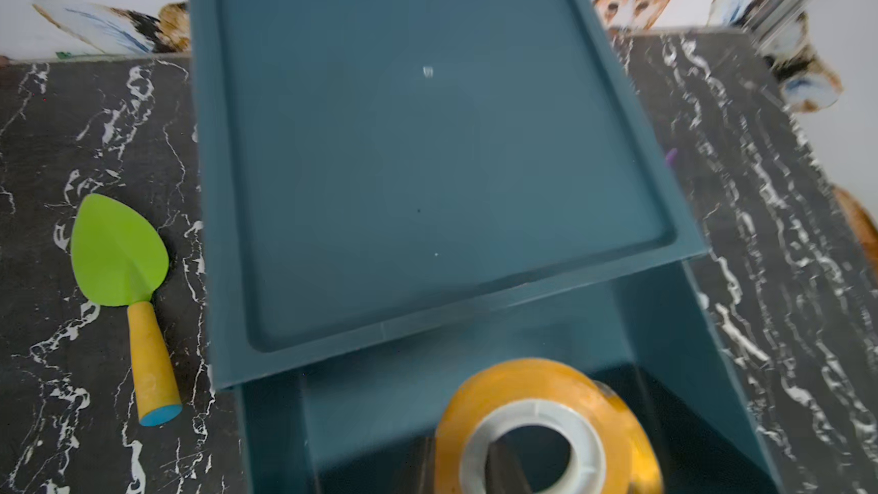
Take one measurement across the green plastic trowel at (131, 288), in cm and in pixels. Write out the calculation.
Real size ≈ 19.7 cm
Edges: (89, 194), (178, 391)
Size in the image = √((178 - 89)² + (391 - 194)²) = 216 px
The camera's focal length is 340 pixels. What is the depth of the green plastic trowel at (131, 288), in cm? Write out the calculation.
Distance from the camera = focal length · real size / size in the image = 340 · 19.7 / 216 = 31.0 cm
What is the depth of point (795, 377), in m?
0.371
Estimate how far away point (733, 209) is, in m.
0.425
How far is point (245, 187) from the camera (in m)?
0.125
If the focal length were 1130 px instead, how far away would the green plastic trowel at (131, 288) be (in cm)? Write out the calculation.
Distance from the camera = focal length · real size / size in the image = 1130 · 19.7 / 216 = 103.1 cm
